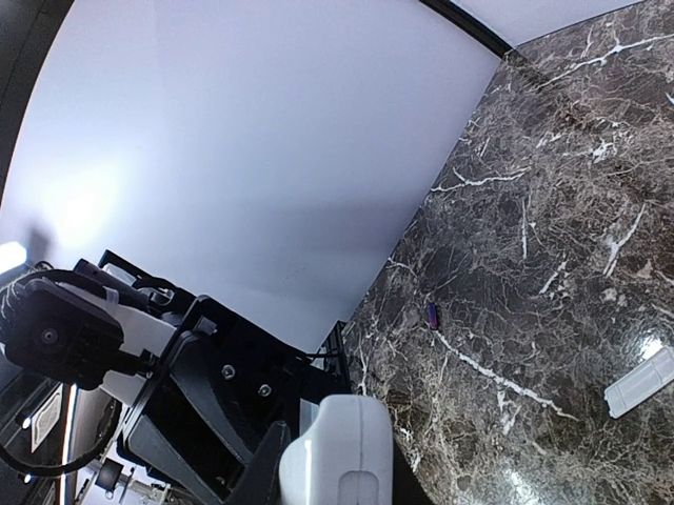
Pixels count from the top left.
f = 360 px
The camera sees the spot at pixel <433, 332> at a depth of 44.0 centimetres.
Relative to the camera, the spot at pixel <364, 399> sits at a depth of 6.4 centimetres.
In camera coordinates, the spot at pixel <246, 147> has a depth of 68.4 centimetres.
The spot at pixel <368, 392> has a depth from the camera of 51.3 centimetres.
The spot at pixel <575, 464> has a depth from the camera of 17.7 centimetres.
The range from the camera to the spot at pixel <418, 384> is 41.1 centimetres.
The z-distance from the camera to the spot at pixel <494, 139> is 52.0 centimetres.
